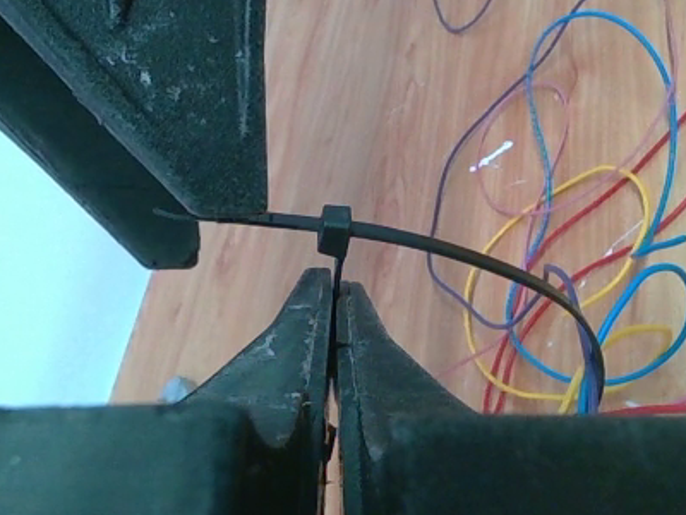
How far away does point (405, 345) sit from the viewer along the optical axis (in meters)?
0.313

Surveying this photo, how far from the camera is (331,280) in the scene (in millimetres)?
143

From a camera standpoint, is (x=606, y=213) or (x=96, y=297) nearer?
(x=606, y=213)

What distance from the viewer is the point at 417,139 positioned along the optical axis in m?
0.375

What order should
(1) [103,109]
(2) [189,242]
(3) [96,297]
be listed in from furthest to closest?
(3) [96,297], (2) [189,242], (1) [103,109]

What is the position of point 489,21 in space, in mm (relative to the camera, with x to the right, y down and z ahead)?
(82, -131, 365)

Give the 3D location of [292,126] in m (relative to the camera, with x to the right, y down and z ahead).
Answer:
(-0.040, -0.103, 0.518)

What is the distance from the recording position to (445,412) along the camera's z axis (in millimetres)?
78

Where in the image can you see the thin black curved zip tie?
(462, 254)

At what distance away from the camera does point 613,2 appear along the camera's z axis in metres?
0.294

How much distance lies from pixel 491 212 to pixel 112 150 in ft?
0.634

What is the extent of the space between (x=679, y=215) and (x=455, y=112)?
153mm

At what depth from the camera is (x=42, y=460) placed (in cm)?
3.3

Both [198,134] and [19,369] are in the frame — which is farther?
[19,369]

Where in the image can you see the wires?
(642, 158)

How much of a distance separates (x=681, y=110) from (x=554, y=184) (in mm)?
56

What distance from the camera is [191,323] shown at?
0.514m

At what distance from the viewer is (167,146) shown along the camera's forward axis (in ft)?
0.332

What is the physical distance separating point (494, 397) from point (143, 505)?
24.1 centimetres
